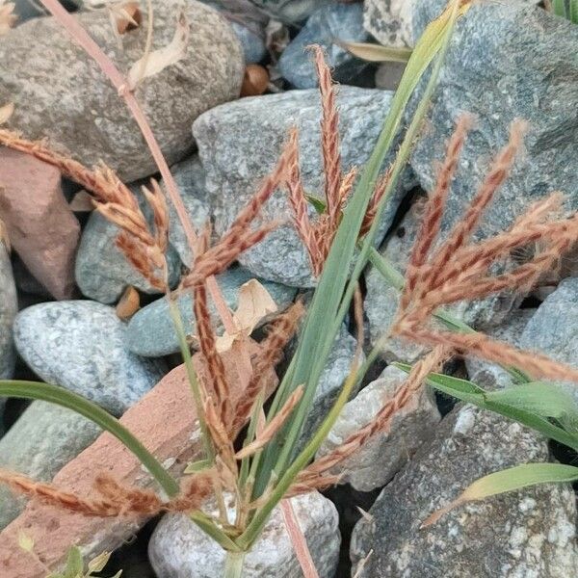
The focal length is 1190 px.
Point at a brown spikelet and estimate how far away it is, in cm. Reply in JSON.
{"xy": [435, 207], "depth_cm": 13.9}
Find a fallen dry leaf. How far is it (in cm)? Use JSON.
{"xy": [161, 55], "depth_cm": 18.2}
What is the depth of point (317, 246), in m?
0.17
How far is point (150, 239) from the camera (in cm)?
14.1
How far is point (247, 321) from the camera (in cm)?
17.2
